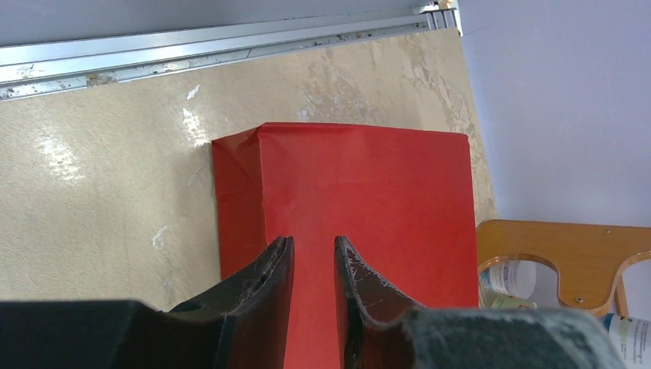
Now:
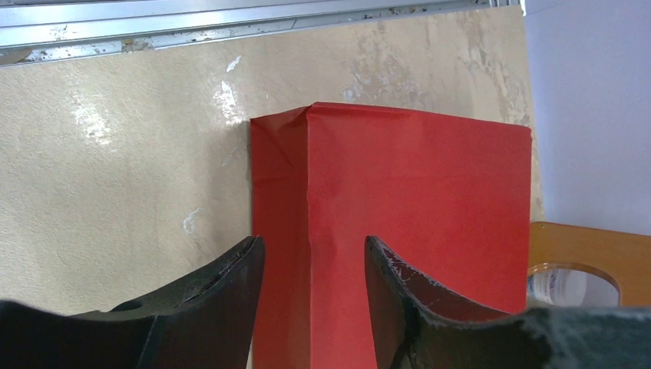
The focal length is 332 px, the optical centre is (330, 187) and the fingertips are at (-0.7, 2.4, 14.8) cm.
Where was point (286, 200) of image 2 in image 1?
[246, 210]
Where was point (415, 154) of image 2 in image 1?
[361, 162]
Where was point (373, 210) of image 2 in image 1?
[325, 214]
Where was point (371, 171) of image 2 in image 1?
[321, 180]
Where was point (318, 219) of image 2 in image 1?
[274, 225]
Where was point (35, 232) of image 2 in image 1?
[7, 257]
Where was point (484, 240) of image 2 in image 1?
[432, 236]
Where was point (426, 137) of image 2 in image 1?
[370, 147]
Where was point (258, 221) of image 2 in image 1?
[223, 233]
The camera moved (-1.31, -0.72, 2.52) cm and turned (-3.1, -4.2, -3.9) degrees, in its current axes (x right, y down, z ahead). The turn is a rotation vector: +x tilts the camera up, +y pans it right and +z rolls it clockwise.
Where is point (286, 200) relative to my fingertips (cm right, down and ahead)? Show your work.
Same point in image 1: (246, 210)
Lens distortion: small
Corrected for the turn = (246, 210) rotated by (3.1, 4.2, 3.9) degrees = (271, 187)
Parallax in x = 271 − 286 = -15 px
Pixels from centre = 271 − 330 = -59 px
Depth = (focal length × move right − pixels from centre × move ahead) ÷ parallax = (332 × (-1.31) − (-59) × 2.52) ÷ (-15) = (-434.92 − (-148.68)) ÷ (-15) = -286.24 ÷ (-15) = 19.1 cm
Right of the camera = (x − centre x) × depth ÷ focal length = (286 − 330) × 19.1 ÷ 332 = -2.5 cm
Down from the camera = (y − centre y) × depth ÷ focal length = (200 − 187) × 19.1 ÷ 332 = 0.7 cm
Offset = (right, down, depth) − fingertips = (-2.5, 0.7, 19.1) − (-0.7, 2.4, 14.8) = (-1.8, -1.7, 4.3) cm
Is that point where the fingertips would close? no
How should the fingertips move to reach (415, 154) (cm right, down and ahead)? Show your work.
Same point in image 1: (361, 162)
Lens distortion: small
Corrected for the turn = (361, 162) rotated by (3.1, 4.2, 3.9) degrees = (388, 147)
Parallax in x = 388 − 415 = -27 px
Pixels from centre = 388 − 330 = 58 px
Depth = (focal length × move right − pixels from centre × move ahead) ÷ parallax = (332 × (-1.31) − 58 × 2.52) ÷ (-27) = (-434.92 − 146.16) ÷ (-27) = -581.08 ÷ (-27) = 21.5 cm
Right of the camera = (x − centre x) × depth ÷ focal length = (415 − 330) × 21.5 ÷ 332 = 5.5 cm
Down from the camera = (y − centre y) × depth ÷ focal length = (154 − 187) × 21.5 ÷ 332 = -2.1 cm
Offset = (right, down, depth) − fingertips = (5.5, -2.1, 21.5) − (-0.7, 2.4, 14.8) = (6.2, -4.5, 6.7) cm
Is that point where the fingertips would close? no
